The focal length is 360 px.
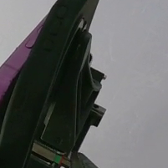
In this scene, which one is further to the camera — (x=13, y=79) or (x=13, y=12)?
(x=13, y=12)

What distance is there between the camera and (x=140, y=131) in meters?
0.74

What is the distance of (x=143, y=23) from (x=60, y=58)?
61.6 centimetres

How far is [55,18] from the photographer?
159 mm

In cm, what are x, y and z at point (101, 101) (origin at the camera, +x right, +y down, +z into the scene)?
(3.3, 3.6, 73.8)

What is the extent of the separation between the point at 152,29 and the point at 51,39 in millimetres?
615

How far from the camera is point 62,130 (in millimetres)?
233

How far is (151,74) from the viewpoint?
741mm

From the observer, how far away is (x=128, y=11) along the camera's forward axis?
737 mm

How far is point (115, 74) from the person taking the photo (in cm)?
73.8

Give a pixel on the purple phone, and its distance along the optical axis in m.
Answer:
(2, 79), 0.128 m

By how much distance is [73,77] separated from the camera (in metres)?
0.21

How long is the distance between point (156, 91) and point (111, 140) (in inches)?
5.13

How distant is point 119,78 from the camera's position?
738 millimetres

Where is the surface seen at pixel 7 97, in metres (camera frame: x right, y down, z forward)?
(-0.028, 0.005, 0.128)
